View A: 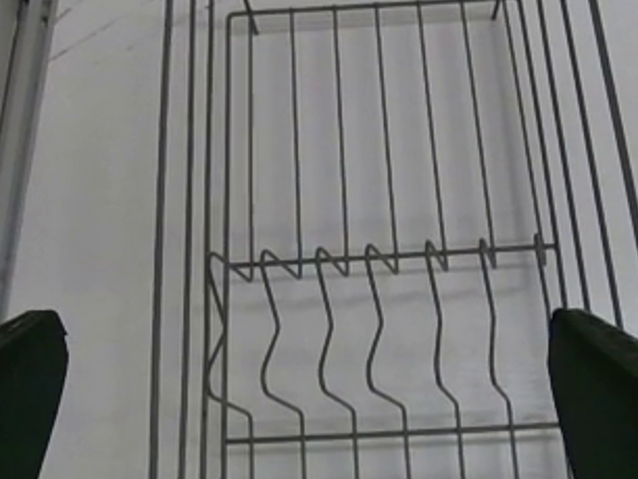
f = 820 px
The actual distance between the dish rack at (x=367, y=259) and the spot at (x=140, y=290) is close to 14.8 centimeters.
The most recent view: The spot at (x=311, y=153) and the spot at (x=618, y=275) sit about 21.5 centimeters from each other.
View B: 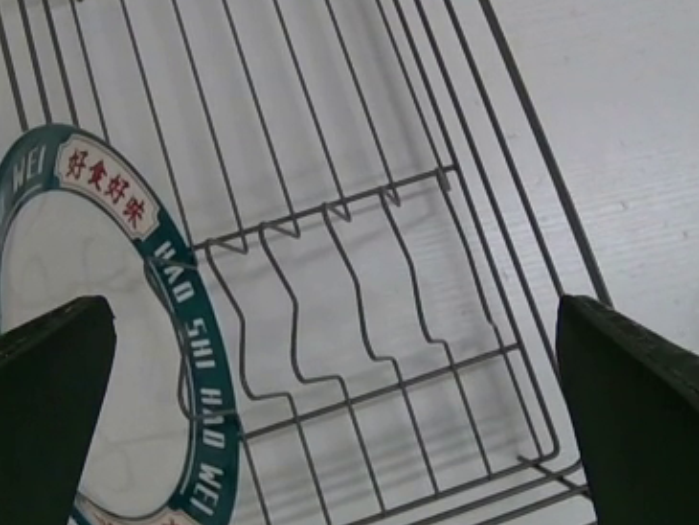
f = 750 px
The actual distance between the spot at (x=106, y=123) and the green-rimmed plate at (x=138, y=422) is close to 19.1 centimeters.
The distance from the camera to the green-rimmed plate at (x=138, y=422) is 36.8 centimeters.
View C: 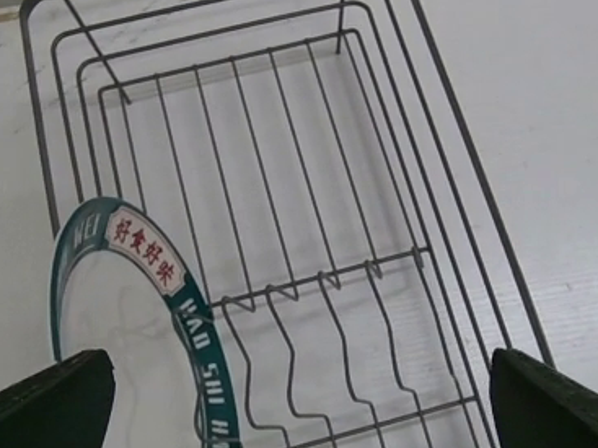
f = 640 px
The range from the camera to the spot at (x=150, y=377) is 38.3 centimeters.
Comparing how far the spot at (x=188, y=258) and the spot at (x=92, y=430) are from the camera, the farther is the spot at (x=188, y=258).
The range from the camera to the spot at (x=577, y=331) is 44.8 centimeters.
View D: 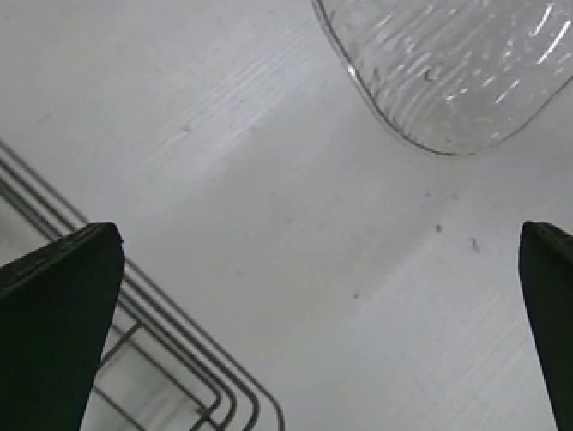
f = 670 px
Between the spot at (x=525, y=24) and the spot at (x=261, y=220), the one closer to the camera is the spot at (x=525, y=24).
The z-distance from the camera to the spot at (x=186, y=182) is 41.1 centimeters.
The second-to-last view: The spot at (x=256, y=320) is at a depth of 45.6 centimeters.
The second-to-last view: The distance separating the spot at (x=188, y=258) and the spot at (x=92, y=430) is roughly 33.9 centimeters.
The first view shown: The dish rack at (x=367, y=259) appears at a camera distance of 52.2 centimeters.
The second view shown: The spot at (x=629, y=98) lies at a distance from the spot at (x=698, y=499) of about 42.6 centimeters.
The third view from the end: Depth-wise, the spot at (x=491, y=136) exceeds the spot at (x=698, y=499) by 37.4 centimeters.
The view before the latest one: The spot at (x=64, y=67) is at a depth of 53.4 centimeters.
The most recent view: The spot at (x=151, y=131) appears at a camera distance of 41.0 centimeters.
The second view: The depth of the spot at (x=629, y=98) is 47.0 centimeters.
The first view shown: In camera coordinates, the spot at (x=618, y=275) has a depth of 51.4 centimeters.
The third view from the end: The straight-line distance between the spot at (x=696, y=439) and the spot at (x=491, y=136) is 39.0 centimeters.
